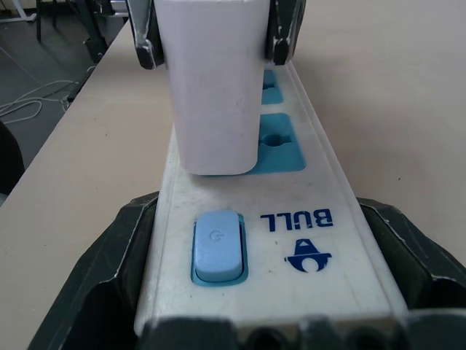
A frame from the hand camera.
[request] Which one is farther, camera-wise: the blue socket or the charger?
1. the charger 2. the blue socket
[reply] 2.
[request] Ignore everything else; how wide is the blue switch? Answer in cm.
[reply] 1.1 cm
